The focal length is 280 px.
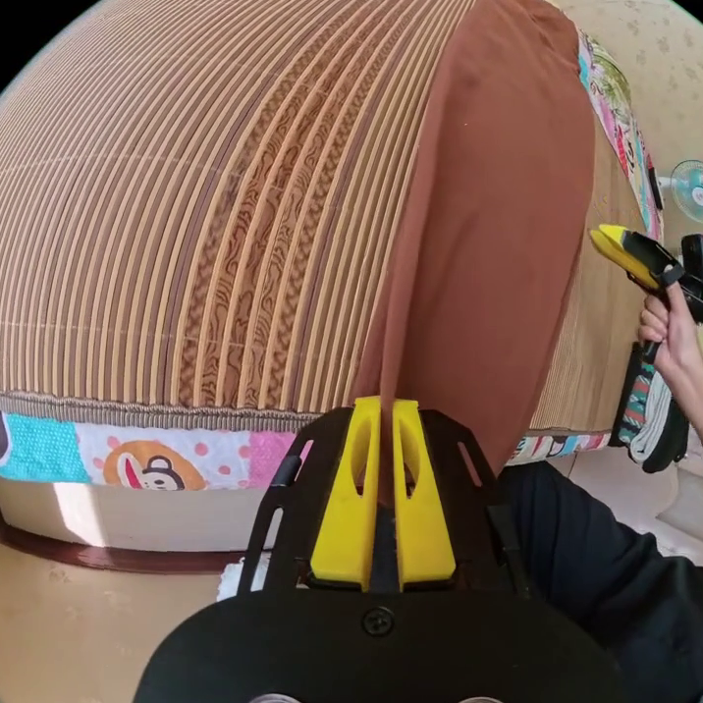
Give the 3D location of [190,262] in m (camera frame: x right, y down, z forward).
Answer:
(-0.100, -0.058, 0.156)

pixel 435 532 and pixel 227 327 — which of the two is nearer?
pixel 435 532

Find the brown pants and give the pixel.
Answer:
[485,220]

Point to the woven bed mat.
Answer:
(161,200)

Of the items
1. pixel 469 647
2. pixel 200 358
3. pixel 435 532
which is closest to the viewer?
pixel 469 647

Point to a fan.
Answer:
(701, 190)

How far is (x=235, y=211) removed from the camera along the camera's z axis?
0.164 m

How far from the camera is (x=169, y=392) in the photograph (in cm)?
15.6

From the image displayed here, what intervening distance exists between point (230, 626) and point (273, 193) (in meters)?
0.215

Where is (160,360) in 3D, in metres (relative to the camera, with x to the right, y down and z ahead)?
(-0.119, 0.001, 0.152)

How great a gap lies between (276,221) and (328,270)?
50 mm

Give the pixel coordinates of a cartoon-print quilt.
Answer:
(112, 446)

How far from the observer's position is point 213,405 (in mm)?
171

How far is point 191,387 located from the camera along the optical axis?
0.535 feet

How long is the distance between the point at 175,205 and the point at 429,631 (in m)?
0.224

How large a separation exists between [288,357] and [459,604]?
174 mm

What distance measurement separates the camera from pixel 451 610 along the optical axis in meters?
0.036

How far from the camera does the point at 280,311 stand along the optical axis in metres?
0.186

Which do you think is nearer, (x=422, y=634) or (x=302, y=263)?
(x=422, y=634)

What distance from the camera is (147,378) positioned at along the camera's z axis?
0.489 feet

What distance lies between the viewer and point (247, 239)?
171 mm
